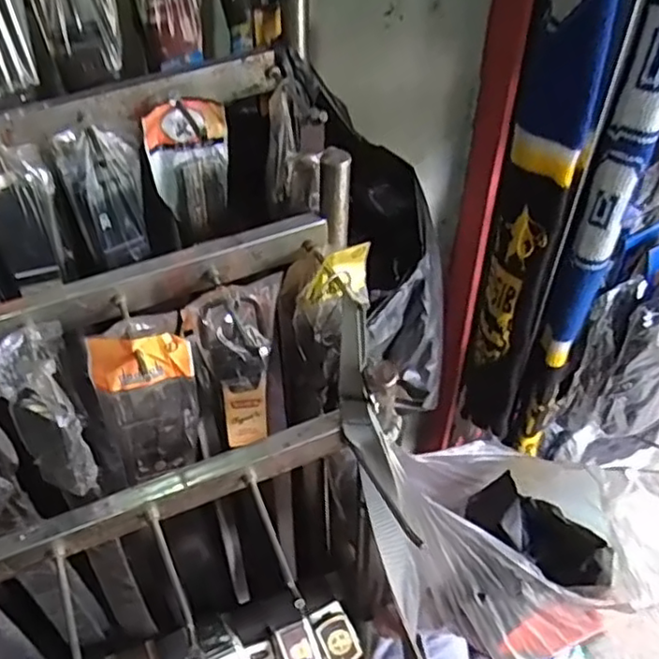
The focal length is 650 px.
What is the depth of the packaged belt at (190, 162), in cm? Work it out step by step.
Edge pixels: (180, 98), (195, 242)
Real size ≈ 11.8 cm
Apparent size = √((195 − 180)² + (242 − 98)²) = 145 px
Depth = focal length × real size / apparent size = 650 × 11.8 / 145 = 52.9 cm
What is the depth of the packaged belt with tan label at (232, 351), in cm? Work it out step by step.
Edge pixels: (216, 278), (221, 450)
Real size ≈ 13.4 cm
Apparent size = √((221 − 216)² + (450 − 278)²) = 172 px
Depth = focal length × real size / apparent size = 650 × 13.4 / 172 = 50.6 cm
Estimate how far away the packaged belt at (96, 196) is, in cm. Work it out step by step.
Edge pixels: (86, 125), (128, 265)
Real size ≈ 11.5 cm
Apparent size = √((128 − 86)² + (265 − 125)²) = 146 px
Depth = focal length × real size / apparent size = 650 × 11.5 / 146 = 51.2 cm
